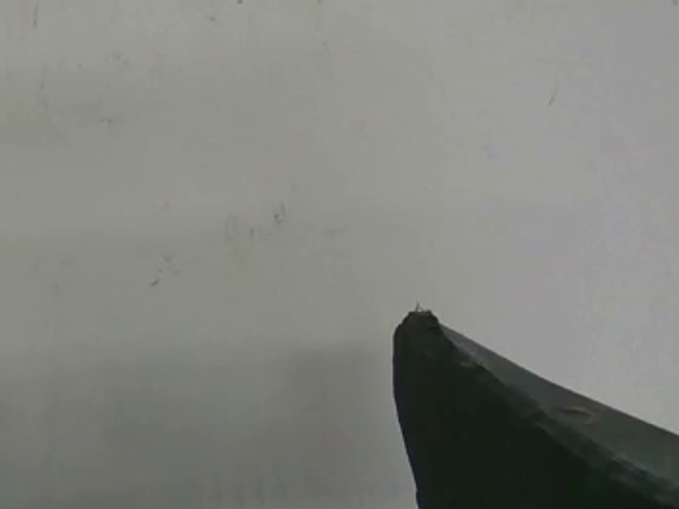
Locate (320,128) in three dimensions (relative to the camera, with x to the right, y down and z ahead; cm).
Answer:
(-0.6, -3.2, 21.4)

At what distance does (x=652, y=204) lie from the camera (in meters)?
0.23

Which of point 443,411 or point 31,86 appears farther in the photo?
point 31,86

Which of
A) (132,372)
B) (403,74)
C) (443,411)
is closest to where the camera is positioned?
(443,411)

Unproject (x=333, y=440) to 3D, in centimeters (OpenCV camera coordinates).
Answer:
(-0.2, 4.1, 18.8)

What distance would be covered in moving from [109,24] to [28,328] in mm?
85

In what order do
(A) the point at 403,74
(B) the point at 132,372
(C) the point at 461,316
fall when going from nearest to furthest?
(B) the point at 132,372 → (C) the point at 461,316 → (A) the point at 403,74

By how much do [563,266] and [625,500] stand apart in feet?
0.44

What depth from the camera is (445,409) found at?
0.13m

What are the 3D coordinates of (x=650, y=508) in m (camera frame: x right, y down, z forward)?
(0.026, 0.022, 0.081)

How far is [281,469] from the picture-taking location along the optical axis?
18.3cm

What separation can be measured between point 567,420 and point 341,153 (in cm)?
12.0

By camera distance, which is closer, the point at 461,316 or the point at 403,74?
the point at 461,316

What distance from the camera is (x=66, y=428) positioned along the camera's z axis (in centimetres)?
17.6

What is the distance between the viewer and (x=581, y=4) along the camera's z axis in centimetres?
24.4

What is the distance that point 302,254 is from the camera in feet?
0.66

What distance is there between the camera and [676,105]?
23.8 centimetres

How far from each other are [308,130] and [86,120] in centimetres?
5.6

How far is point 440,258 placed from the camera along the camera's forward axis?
208 mm

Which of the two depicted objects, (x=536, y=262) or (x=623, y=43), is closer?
(x=536, y=262)

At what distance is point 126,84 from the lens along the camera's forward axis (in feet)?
0.68

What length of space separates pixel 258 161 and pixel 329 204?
0.80 inches

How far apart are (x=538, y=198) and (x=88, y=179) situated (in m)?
0.11
